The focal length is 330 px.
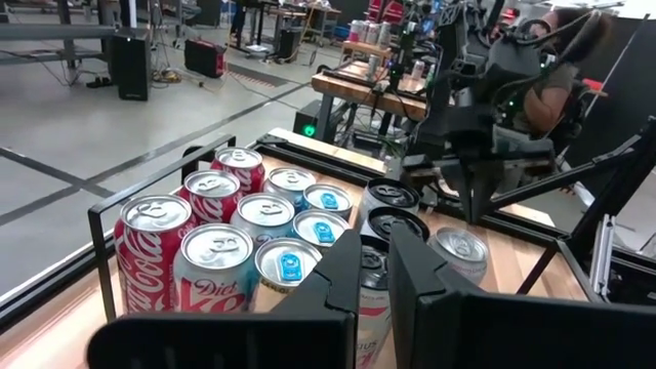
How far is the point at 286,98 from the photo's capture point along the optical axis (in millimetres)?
4276

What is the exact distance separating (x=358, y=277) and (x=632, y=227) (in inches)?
154.66

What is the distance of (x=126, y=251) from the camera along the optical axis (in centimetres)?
26.4

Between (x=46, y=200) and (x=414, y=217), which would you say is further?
(x=46, y=200)

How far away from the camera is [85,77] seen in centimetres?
350.1

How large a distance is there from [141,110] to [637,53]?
15.691 ft

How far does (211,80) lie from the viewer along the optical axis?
170.23 inches

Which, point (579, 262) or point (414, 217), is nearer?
point (414, 217)

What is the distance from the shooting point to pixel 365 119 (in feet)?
10.48

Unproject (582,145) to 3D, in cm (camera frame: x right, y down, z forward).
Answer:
(265.8, -44.3, 345.2)

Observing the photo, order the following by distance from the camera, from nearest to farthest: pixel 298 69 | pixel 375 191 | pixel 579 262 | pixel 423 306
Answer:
pixel 423 306 → pixel 375 191 → pixel 579 262 → pixel 298 69

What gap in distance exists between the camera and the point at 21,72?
10.653 ft

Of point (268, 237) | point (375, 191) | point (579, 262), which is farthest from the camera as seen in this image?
point (579, 262)

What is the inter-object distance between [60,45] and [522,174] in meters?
4.36

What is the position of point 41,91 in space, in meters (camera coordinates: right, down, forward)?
(-2.628, -0.870, 2.990)

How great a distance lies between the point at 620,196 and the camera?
61.9cm

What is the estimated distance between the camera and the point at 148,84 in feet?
10.78

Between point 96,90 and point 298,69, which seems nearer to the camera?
point 96,90

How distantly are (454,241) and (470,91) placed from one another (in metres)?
0.21

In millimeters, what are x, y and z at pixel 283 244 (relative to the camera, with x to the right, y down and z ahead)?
(-37, 45, 262)

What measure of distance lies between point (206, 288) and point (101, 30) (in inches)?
153.50

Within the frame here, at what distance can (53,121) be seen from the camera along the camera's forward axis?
255.7 centimetres

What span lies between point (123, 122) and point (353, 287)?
329.9 cm
